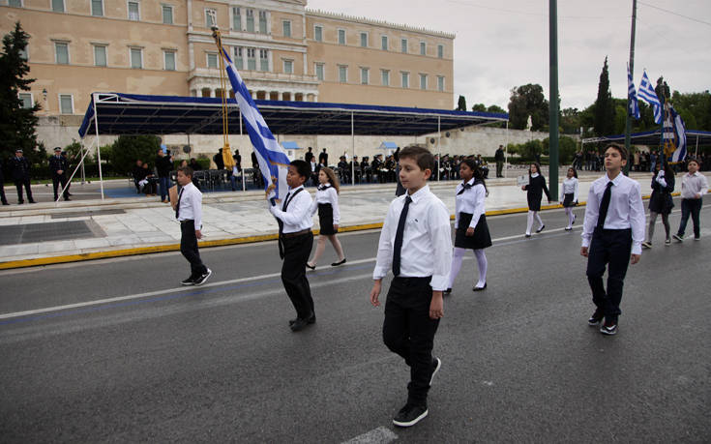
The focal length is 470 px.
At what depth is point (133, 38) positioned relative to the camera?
173 feet

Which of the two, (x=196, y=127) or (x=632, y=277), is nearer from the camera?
(x=632, y=277)

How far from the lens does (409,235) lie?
10.3 ft

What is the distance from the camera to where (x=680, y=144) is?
1653 centimetres

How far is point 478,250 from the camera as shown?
6133 millimetres

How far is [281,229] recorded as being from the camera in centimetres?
498

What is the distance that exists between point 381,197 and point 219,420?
16.4 metres

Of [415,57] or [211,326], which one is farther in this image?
[415,57]

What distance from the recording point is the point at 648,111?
66938 millimetres

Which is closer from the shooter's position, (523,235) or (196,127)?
(523,235)

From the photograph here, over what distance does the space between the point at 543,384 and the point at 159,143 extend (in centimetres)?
3531

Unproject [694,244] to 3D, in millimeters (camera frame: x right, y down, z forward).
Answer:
(6659, 438, 9172)

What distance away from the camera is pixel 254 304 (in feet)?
18.7

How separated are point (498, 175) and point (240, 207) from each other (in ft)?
58.7

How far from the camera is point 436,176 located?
27.6 m

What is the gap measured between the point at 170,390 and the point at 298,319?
1.59 m

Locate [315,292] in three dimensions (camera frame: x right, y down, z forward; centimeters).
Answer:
(-53, 94, 620)

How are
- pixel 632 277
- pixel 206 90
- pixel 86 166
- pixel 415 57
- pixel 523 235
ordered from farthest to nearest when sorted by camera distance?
pixel 415 57
pixel 206 90
pixel 86 166
pixel 523 235
pixel 632 277

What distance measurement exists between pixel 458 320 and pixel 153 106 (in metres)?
17.0

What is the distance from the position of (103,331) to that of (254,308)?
1.58m

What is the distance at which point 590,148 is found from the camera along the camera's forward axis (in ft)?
183

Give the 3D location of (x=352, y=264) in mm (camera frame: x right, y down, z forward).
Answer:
(-49, 719, 7879)

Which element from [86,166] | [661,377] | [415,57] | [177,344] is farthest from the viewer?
[415,57]
